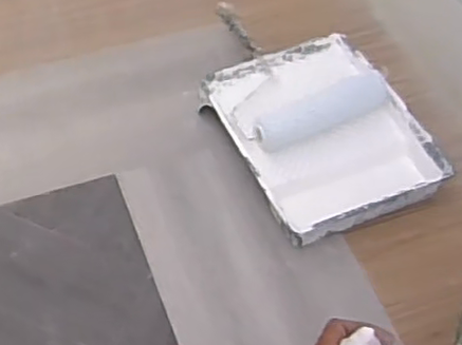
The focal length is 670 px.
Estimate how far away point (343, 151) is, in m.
1.110
